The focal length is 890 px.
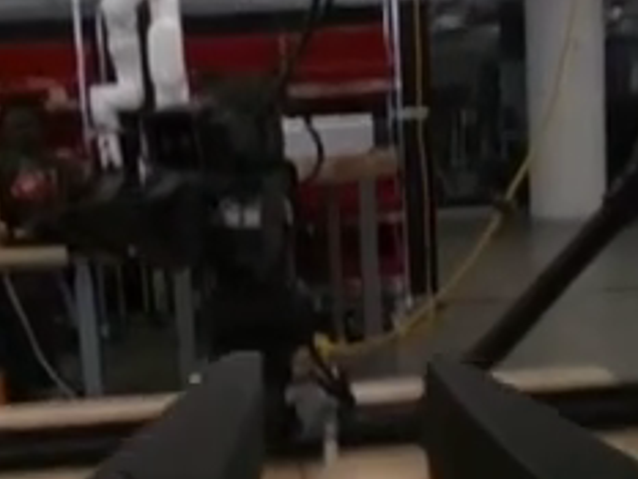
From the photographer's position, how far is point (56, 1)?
180.17 inches

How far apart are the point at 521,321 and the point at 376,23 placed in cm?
414.1

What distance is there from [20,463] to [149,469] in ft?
2.388

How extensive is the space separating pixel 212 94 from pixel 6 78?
3478 mm

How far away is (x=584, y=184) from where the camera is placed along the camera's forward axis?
4.697 m

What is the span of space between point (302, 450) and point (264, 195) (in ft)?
0.859

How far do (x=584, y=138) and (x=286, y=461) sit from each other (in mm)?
4249

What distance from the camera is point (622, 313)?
392.9cm

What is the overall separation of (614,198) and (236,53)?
12.200 feet

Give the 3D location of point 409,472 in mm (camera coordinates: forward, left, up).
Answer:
(699, -70, -183)

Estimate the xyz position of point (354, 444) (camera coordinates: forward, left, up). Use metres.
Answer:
(0.754, -0.029, -0.175)

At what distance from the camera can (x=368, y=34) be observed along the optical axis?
4512 mm

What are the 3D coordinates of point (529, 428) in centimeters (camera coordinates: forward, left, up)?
(8.3, -2.0, -1.8)

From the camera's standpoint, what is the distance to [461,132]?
4.846 metres

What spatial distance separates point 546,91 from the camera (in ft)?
15.837

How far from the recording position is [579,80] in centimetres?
467.2

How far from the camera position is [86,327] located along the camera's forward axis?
296.9cm

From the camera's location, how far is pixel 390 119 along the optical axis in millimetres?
4484
